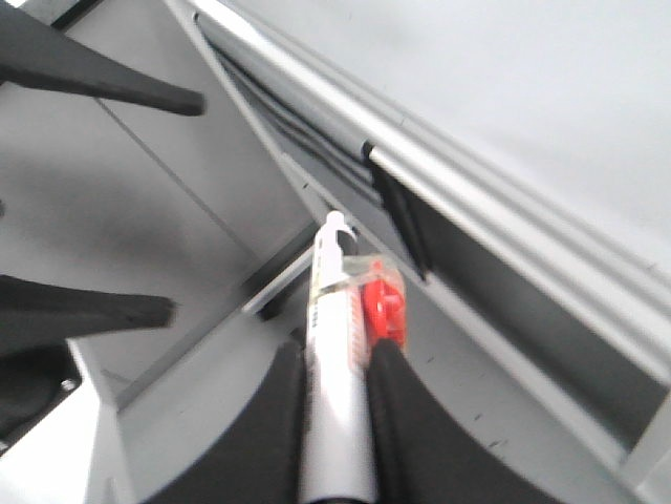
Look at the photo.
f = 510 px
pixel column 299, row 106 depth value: 0.588 metres
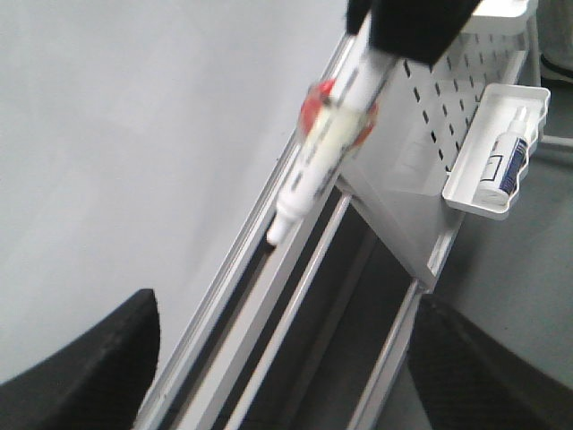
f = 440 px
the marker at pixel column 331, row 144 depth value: 0.146 metres
